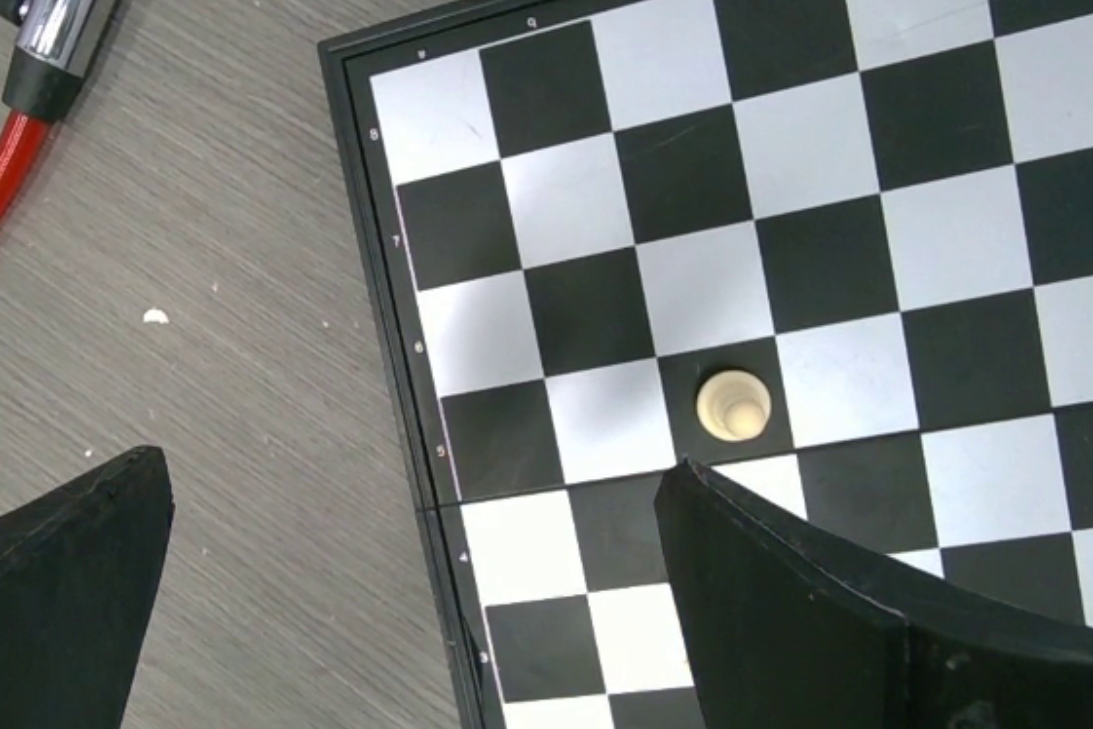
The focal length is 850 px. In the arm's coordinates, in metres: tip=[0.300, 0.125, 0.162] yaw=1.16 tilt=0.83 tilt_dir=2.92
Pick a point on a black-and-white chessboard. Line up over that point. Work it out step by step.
Black-and-white chessboard: at (829, 149)
Going straight down, the gripper lands at: (502, 397)
Offset right in the picture: about 0.097 m
Offset up in the picture: about 0.076 m
Picture right, in the arm's axes = (cos(yaw), sin(yaw)) = (cos(1.16), sin(1.16)) = (0.399, 0.917)
Picture up, in the arm's axes = (-sin(yaw), cos(yaw)) = (-0.917, 0.399)
Move = offset right * picture right + offset up * picture up = 0.097 * (0.399, 0.917) + 0.076 * (-0.917, 0.399) = (-0.031, 0.119) m
Target = tip + move = (0.300, 0.125) + (-0.031, 0.119) = (0.269, 0.244) m
Distance to move = sqrt((-0.031)^2 + 0.119^2) = 0.123 m
Lined up before the move (within 0.02 m)? 0.123 >= 0.02, so no
